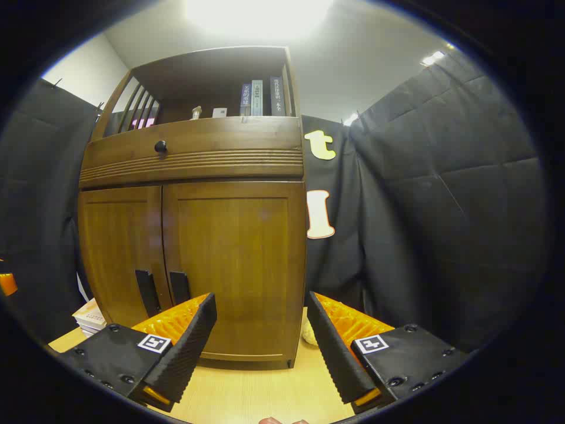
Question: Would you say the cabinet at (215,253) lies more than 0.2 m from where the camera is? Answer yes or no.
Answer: Yes.

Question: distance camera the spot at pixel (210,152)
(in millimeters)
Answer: 319 mm.

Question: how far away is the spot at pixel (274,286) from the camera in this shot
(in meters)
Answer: 0.332 m.

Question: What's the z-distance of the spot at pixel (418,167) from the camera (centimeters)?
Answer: 65.1 cm.

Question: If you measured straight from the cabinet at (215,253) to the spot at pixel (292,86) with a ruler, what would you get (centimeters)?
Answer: 45.4 cm.

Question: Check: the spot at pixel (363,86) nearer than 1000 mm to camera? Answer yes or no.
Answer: No.

